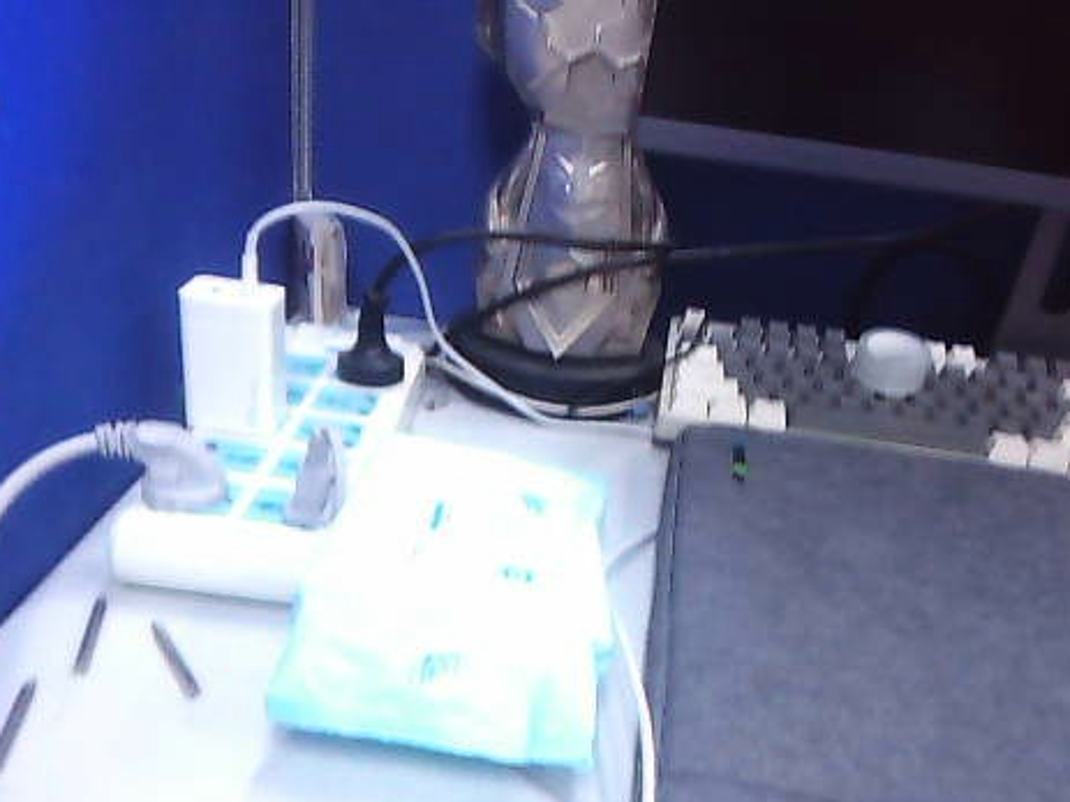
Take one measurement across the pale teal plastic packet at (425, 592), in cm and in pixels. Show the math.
Physical size ~ 11.4 cm
Endpoints: (306, 572), (609, 624)
Size in pixels = sqrt((609 - 306)**2 + (624 - 572)**2) = 307 px
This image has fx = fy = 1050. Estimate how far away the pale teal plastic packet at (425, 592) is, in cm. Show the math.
Depth = focal length * physical size / size in pixels = 1050 * 11.4 / 307 = 39.0 cm
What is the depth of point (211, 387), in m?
0.518
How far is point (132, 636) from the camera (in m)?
0.424
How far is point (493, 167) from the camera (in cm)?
72.6
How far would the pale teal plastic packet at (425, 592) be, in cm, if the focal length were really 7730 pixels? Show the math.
Depth = focal length * physical size / size in pixels = 7730 * 11.4 / 307 = 287.0 cm
